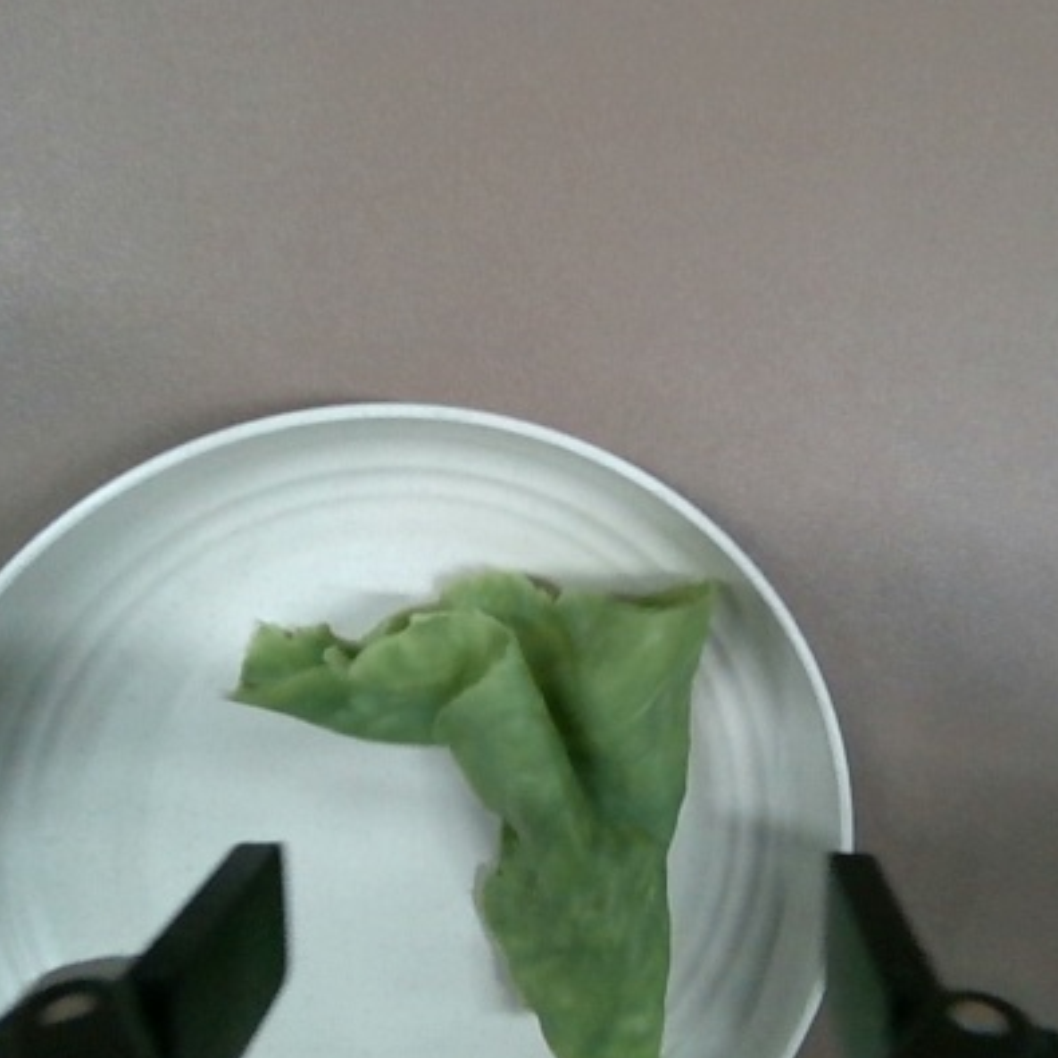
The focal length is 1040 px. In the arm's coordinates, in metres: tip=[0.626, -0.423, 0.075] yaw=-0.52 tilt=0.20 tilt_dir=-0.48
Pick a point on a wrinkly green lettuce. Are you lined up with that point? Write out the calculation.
Wrinkly green lettuce: pixel (555, 689)
Spot straight below the gripper: (524, 803)
Error right in the picture ≈ 0.008 m
Error up in the picture ≈ 0.023 m
Picture right, in the arm's axes = (cos(yaw), sin(yaw)) = (cos(-0.52), sin(-0.52)) = (0.868, -0.497)
Picture up, in the arm's axes = (-sin(yaw), cos(yaw)) = (0.497, 0.868)
Move = error right · picture right + error up · picture up = 0.008 · (0.868, -0.497) + 0.023 · (0.497, 0.868) = (0.018, 0.016) m
Goal = tip + move = (0.626, -0.423) + (0.018, 0.016) = (0.644, -0.407) m
Length of the move = √(0.018² + 0.016²) = 0.024 m
Lined up (within 0.02 m)? 0.024 ≥ 0.02, so no
